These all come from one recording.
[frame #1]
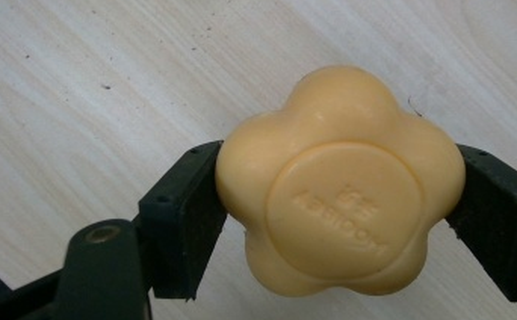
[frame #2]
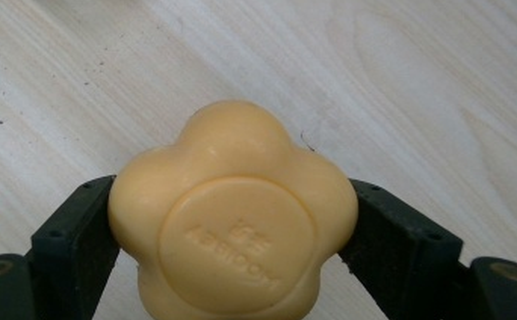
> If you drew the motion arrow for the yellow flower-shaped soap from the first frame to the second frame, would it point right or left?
left
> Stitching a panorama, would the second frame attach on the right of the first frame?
yes
